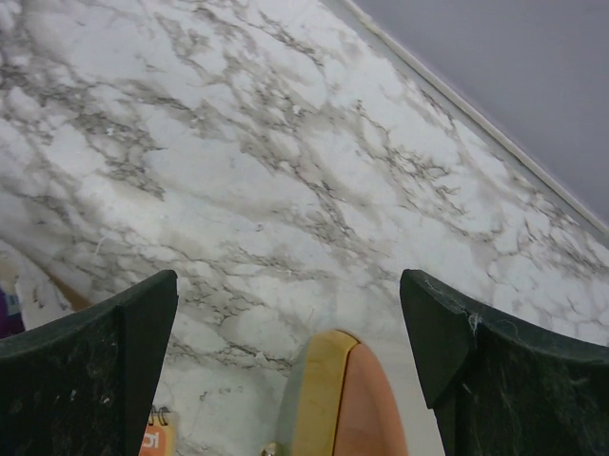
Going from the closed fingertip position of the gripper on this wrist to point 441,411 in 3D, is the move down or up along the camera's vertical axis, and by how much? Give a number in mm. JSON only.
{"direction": "down", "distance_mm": 35}

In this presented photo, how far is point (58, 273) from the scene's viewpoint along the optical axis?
35.2 cm

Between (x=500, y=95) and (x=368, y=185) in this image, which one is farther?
(x=500, y=95)

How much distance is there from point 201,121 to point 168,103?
0.04m

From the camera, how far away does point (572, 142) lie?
478 mm

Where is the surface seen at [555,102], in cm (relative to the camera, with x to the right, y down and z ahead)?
(30.2, -15.5, 44.9)

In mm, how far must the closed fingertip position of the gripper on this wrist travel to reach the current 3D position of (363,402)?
99

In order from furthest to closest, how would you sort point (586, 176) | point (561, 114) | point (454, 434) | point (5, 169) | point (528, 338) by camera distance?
1. point (586, 176)
2. point (561, 114)
3. point (5, 169)
4. point (454, 434)
5. point (528, 338)

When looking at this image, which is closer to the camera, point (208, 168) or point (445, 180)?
point (208, 168)

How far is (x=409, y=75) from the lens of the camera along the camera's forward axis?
0.50m

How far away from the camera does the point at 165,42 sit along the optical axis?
16.53 inches

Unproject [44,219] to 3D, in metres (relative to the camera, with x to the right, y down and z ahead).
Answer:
(-0.253, -0.010, 0.357)

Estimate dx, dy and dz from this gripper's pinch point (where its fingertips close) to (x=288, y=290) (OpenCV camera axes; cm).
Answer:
(-1.2, 4.7, 25.4)

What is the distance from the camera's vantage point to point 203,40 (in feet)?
1.42

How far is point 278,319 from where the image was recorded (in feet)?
1.29

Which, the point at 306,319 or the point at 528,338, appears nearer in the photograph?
the point at 528,338

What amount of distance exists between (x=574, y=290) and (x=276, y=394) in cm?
41.8

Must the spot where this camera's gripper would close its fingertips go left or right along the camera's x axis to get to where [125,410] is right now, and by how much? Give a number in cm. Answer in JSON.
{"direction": "left", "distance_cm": 4.3}

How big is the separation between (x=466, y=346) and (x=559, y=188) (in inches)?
21.42

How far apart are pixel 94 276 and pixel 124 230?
5.2cm

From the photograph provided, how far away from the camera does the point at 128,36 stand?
410 millimetres

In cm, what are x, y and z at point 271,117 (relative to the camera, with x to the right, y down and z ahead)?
(-4.0, -13.1, 43.5)

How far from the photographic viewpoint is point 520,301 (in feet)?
1.55

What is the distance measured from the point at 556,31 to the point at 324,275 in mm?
357

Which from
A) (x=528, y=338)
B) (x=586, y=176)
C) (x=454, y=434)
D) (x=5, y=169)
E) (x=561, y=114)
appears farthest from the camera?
(x=586, y=176)

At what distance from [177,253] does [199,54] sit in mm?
230

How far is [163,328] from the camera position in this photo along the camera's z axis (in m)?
0.13
